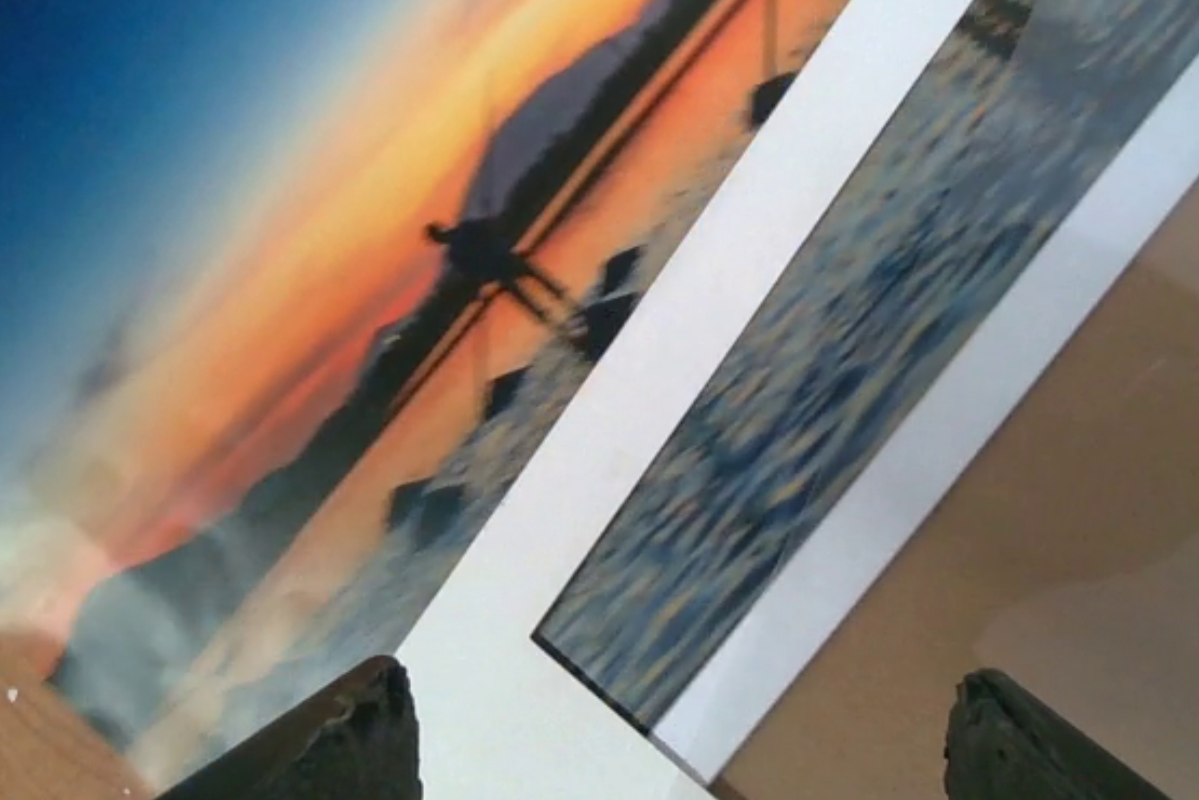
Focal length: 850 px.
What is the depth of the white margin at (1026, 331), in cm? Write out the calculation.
True size ≈ 1.6 cm
Edges: (996, 307), (1055, 355)
Size in the image = √((1055 - 996)² + (355 - 307)²) = 76 px
Distance from the camera = focal length × true size / size in the image = 850 × 1.6 / 76 = 17.9 cm
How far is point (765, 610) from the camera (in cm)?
18.6
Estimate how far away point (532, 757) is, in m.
0.194
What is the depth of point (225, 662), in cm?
22.0
